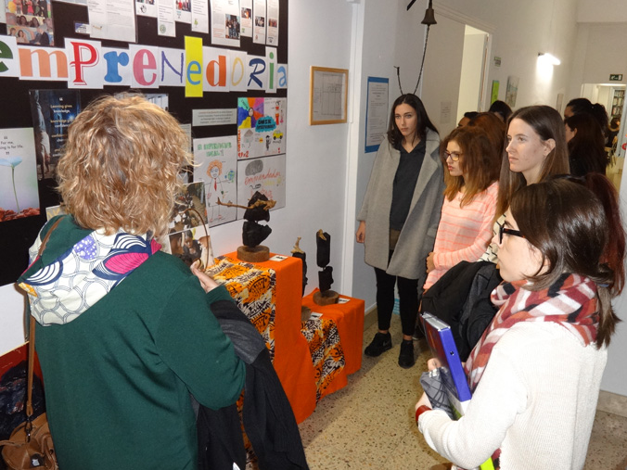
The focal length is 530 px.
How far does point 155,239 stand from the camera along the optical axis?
3.93 feet

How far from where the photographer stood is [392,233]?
3.26 m

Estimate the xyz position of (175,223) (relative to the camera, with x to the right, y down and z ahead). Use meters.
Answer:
(-0.57, -0.05, 2.22)

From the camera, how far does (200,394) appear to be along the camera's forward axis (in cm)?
112

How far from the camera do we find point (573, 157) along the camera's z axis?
12.4 ft

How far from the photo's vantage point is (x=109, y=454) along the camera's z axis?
1.16 meters

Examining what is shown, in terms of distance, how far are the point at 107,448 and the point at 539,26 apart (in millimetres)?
7996

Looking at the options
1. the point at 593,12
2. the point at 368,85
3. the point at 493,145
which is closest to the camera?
the point at 493,145

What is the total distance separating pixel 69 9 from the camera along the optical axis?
1.73 meters

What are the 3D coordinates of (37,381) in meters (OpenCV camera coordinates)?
(-0.88, 0.46, 1.71)

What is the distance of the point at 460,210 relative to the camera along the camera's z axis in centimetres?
266

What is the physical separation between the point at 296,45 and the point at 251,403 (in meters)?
2.13

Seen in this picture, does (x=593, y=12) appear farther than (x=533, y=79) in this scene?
Yes

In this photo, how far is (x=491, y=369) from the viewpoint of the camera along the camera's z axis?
3.48 feet

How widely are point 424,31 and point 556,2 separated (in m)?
4.93

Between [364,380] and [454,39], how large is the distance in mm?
3247

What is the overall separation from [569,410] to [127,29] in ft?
6.04

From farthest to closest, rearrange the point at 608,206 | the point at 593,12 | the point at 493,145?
the point at 593,12 > the point at 493,145 > the point at 608,206

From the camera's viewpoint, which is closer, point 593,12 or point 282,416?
point 282,416

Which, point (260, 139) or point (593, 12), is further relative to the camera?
point (593, 12)

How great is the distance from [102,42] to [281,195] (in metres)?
1.28

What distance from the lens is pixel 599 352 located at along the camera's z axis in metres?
1.17

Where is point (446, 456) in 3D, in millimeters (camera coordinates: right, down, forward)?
(289, 481, 1148)
